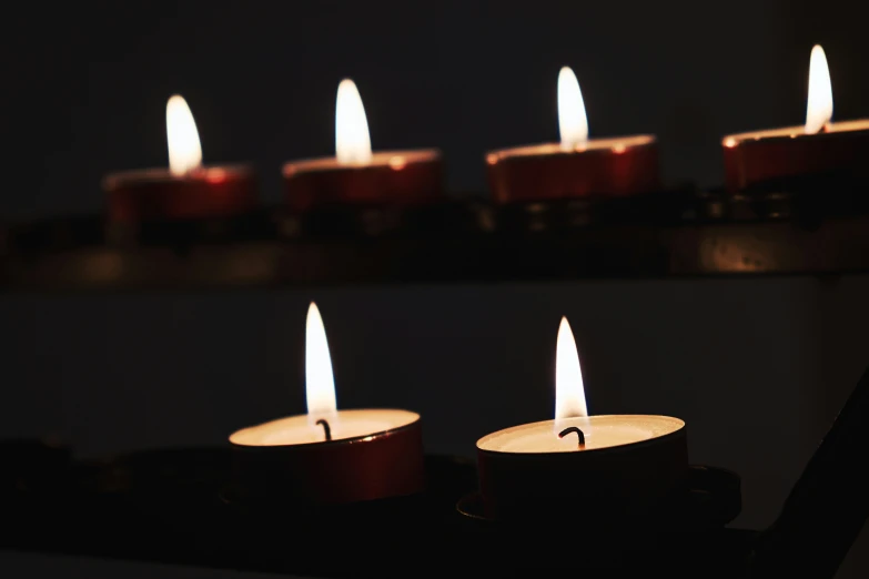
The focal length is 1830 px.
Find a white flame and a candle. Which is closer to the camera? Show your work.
White flame: pixel (317, 369), depth ≈ 39.9 cm
Candle: pixel (582, 458), depth ≈ 31.8 cm
Depths: 31.8 < 39.9
Closer: candle
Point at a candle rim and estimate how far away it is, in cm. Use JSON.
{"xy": [585, 451], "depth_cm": 31.8}
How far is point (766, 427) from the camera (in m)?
0.53
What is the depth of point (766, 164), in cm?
35.0
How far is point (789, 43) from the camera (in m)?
0.50
